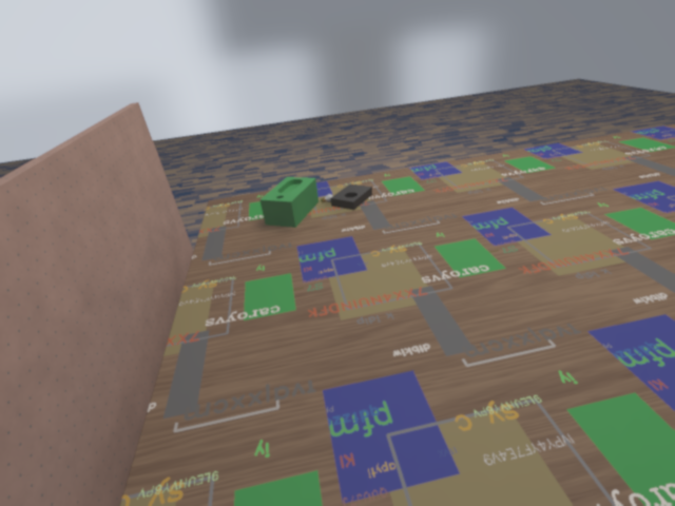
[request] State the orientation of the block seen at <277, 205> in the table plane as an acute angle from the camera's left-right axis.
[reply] 70°
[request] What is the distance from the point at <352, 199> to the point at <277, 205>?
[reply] 19.8 cm
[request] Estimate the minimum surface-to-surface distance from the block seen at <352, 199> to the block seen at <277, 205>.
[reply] 4.5 cm
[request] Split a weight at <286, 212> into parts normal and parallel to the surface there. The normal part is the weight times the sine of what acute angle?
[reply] 0°
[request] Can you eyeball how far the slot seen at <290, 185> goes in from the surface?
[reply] 1.5 cm
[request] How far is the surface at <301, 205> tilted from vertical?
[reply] 0°
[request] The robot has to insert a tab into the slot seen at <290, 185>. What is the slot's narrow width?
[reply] 4.4 cm
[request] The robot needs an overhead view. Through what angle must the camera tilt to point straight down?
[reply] 58°
